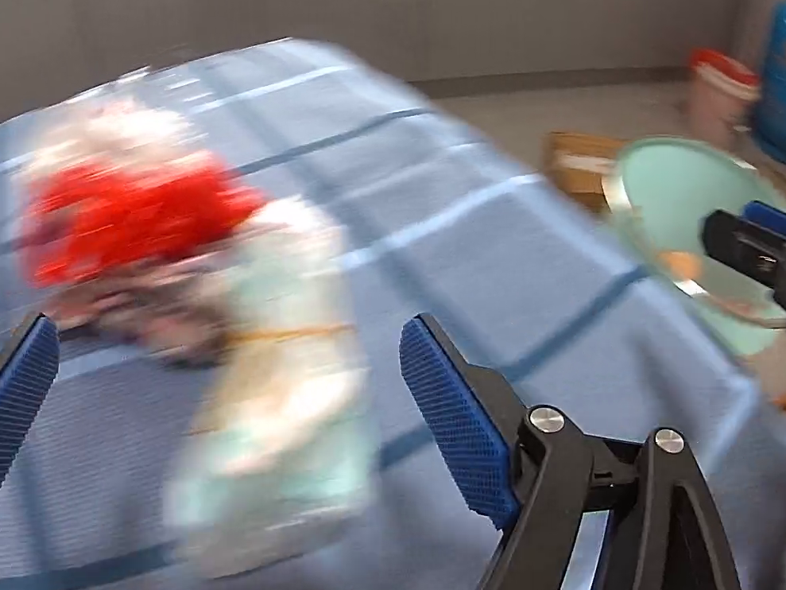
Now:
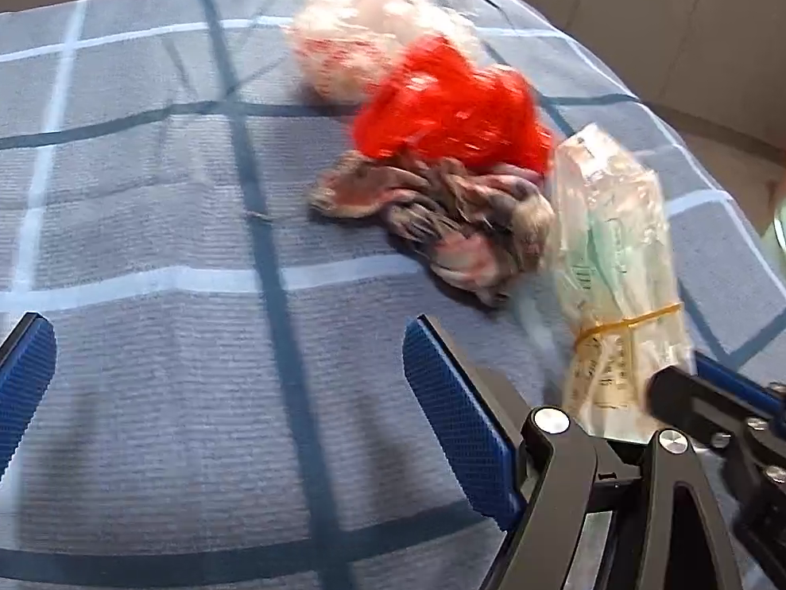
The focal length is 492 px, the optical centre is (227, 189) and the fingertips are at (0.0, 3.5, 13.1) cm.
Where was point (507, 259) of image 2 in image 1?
[205, 329]
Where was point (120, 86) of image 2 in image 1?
out of view
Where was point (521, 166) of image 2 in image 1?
[220, 239]
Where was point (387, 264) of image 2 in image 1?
[106, 357]
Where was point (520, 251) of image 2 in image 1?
[214, 319]
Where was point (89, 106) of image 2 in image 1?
out of view
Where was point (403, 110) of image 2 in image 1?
[78, 236]
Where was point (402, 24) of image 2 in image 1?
[110, 139]
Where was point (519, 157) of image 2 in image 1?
[217, 230]
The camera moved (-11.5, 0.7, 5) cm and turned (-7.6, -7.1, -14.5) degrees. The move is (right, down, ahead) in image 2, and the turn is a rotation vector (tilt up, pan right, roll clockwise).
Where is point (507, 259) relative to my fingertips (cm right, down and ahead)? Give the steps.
Same point in image 1: (205, 329)
Lens distortion: too large to triangulate
Estimated depth ~ 16.7 cm
Right of the camera ~ 10.9 cm
Down from the camera ~ 2.7 cm
Offset = (right, down, depth) - fingertips = (10.9, 2.7, 16.7) - (0.0, 3.5, 13.1) = (10.9, -0.8, 3.6) cm
Between the fingers? no
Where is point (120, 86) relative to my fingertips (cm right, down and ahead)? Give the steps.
Same point in image 1: out of view, so can't triangulate
Estimated depth ~ 28.3 cm
Right of the camera ~ -6.3 cm
Down from the camera ~ -6.1 cm
Offset = (right, down, depth) - fingertips = (-6.3, -6.1, 28.3) - (0.0, 3.5, 13.1) = (-6.3, -9.6, 15.2) cm
Between the fingers? no
